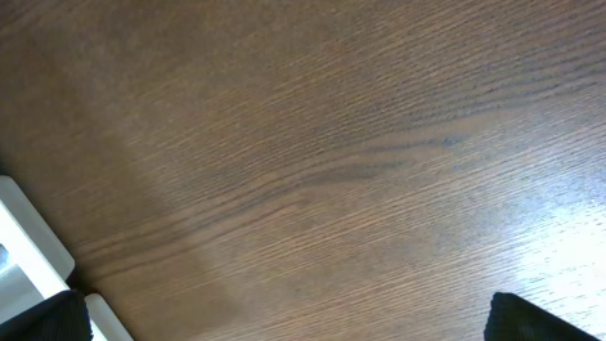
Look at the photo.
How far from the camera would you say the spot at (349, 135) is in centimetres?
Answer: 25.3
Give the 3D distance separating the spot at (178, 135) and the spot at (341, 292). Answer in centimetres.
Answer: 14.8
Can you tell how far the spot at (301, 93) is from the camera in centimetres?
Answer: 24.9
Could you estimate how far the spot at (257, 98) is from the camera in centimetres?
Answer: 25.2
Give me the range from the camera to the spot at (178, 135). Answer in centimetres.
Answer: 26.3
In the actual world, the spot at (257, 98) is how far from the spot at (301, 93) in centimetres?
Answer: 2.7
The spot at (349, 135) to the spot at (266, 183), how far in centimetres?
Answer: 6.0
